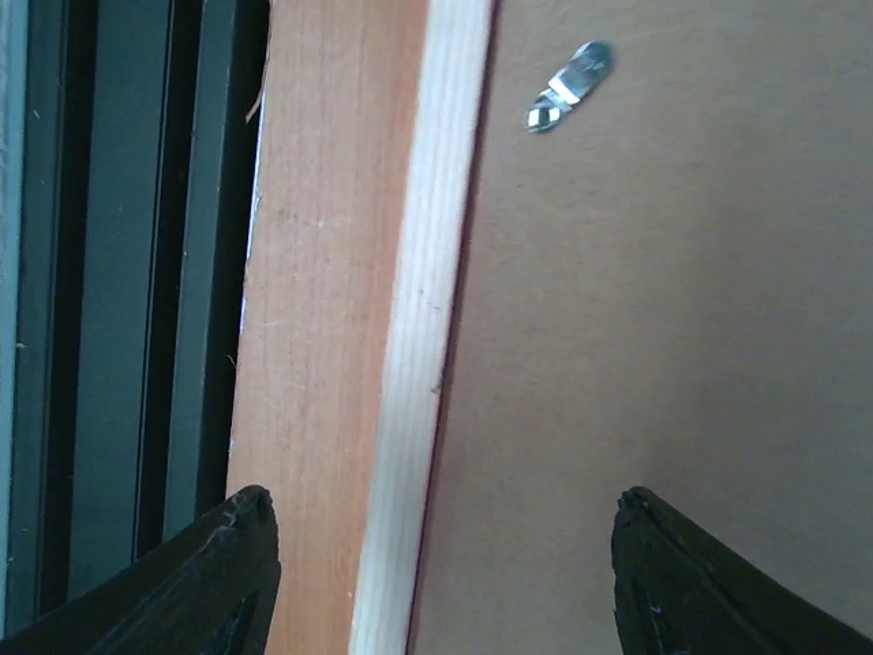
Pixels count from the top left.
Centering the tool tip on the brown backing board at 664,328 calls for a sideways translation of 57 millimetres right.
Seen from the wrist camera, the brown backing board at 664,328 sits off the gripper axis vertically, at 9 millimetres up.
The camera is separated from the brown backing board at 664,328 by 138 millimetres.
